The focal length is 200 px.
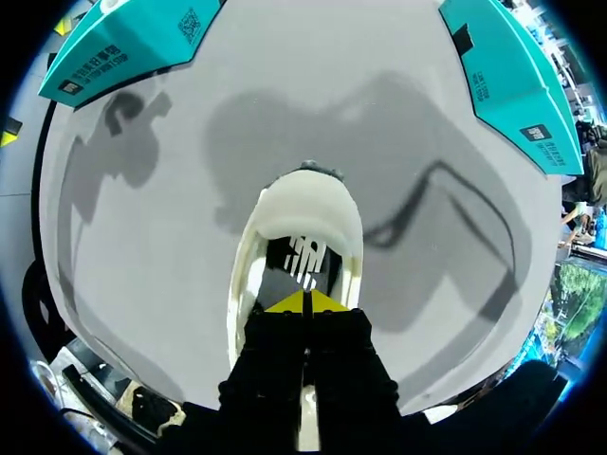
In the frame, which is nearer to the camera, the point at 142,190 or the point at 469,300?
the point at 142,190

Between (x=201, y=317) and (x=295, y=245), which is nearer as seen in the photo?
(x=295, y=245)

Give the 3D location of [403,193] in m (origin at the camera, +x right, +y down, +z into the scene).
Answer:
(0.100, -0.026, 0.194)

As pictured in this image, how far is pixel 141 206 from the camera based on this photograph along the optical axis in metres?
0.180

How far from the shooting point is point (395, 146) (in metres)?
0.189

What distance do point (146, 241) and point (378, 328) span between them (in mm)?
302

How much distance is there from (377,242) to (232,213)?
148mm

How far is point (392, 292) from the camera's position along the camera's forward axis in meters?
0.204

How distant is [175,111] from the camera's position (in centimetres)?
17.2

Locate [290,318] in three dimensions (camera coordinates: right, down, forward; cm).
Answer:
(-0.7, 4.2, 7.7)

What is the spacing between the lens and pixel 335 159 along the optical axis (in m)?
0.188

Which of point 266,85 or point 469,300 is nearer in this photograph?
point 266,85

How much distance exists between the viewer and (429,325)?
213mm

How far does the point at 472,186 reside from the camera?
198mm

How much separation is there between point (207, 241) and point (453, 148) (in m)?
0.307

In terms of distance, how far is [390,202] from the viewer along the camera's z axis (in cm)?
19.4

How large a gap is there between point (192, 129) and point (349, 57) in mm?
197

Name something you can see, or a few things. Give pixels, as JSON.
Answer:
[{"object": "sneaker", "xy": [302, 213]}]
